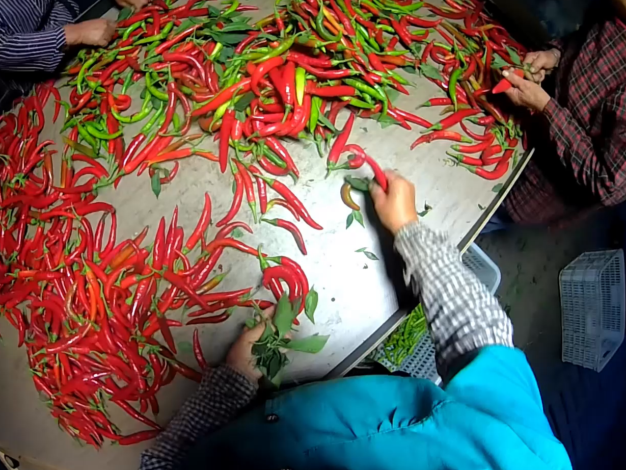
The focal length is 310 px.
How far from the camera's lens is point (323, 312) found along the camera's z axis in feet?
1.909

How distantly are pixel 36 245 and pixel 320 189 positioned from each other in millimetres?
672

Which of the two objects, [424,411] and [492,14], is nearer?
[424,411]

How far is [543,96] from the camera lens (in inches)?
18.44

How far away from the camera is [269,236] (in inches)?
23.11

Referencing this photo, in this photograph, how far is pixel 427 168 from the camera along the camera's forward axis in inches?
24.24

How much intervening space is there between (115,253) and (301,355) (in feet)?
1.407

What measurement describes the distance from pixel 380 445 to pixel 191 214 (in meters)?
0.527

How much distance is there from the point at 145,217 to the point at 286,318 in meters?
0.367

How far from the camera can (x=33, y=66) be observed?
0.438 m

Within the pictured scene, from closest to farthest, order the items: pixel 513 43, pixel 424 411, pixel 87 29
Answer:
1. pixel 424 411
2. pixel 87 29
3. pixel 513 43

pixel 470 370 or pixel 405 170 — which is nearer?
pixel 470 370

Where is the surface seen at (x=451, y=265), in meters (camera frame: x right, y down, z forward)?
(0.198, 0.044, 0.414)

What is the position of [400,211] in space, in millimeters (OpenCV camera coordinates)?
(138, -36, 480)

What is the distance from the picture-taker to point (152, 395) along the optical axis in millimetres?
519

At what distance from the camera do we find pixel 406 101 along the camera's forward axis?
631 millimetres

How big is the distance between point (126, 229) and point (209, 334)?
10.99 inches

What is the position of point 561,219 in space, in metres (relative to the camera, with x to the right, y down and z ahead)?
(0.677, -0.036, 0.646)

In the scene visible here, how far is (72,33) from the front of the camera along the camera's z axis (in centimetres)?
46.9

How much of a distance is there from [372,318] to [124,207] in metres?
0.554

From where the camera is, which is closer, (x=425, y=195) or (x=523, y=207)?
(x=425, y=195)

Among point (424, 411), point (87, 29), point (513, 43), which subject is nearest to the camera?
point (424, 411)

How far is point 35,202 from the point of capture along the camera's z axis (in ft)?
1.799
